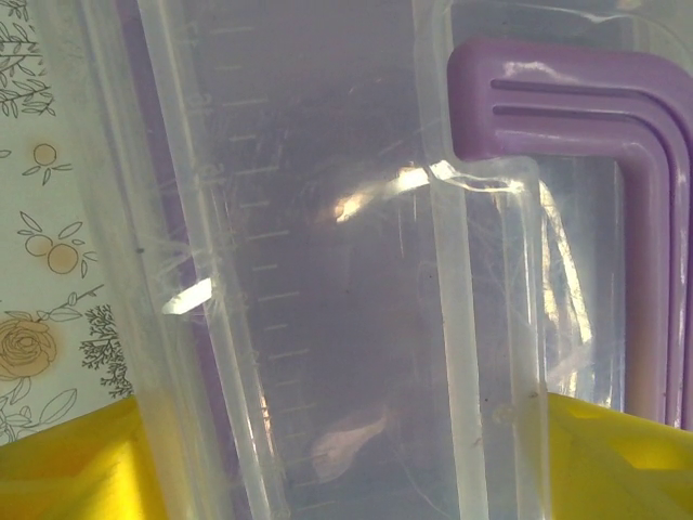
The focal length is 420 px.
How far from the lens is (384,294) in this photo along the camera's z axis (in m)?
0.198

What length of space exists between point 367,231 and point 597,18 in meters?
0.158

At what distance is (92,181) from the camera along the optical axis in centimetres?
17.2

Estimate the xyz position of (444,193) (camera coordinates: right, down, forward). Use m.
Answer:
(0.045, -0.032, 0.200)

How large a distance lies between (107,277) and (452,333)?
0.159 metres

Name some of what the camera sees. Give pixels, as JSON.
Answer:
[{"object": "clear lid", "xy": [325, 217]}, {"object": "purple handle", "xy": [606, 108]}]

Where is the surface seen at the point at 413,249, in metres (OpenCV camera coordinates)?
(0.030, -0.005, 0.199)

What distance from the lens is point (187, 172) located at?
18.0 centimetres

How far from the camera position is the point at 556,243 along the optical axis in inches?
8.57

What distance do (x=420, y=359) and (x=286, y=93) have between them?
137mm

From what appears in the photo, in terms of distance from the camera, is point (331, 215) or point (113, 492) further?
point (331, 215)

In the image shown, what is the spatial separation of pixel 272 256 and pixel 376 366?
0.071m

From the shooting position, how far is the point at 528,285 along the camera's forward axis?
21.5 cm

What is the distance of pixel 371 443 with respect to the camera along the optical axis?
0.665ft

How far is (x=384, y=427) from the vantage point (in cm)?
20.3

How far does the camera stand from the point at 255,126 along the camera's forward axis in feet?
0.597

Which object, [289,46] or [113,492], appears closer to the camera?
[113,492]
